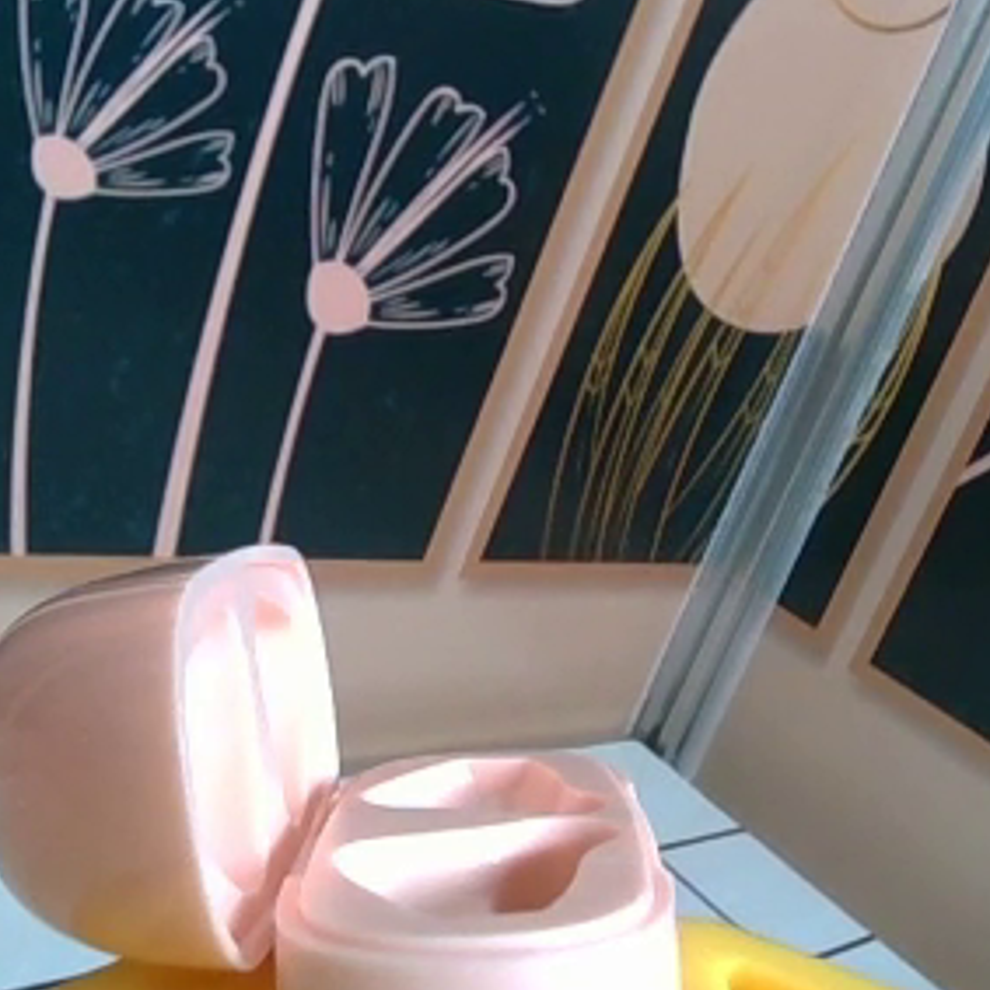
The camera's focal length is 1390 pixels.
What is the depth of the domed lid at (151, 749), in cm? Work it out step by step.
True size ≈ 2.1 cm
Opposite edges: (139, 572), (167, 963)
Size in pixels = √((167 − 139)² + (963 − 572)²) = 392 px
Depth = focal length × true size ÷ size in pixels = 1390 × 2.1 ÷ 392 = 7.4 cm
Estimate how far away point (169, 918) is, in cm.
7.0
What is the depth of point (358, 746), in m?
0.78
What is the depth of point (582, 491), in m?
0.81
